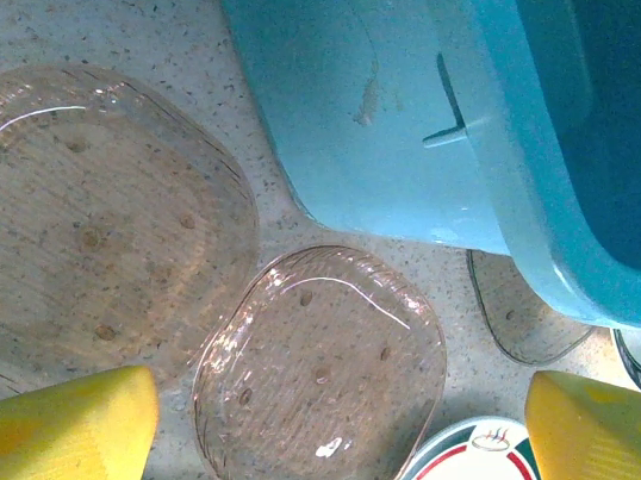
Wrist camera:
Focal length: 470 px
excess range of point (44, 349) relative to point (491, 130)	122 millimeters
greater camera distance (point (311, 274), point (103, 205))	point (311, 274)
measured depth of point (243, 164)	254 millimeters
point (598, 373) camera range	384 millimeters
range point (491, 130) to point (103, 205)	192 millimeters
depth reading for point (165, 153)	233 millimeters
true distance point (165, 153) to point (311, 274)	103 millimeters
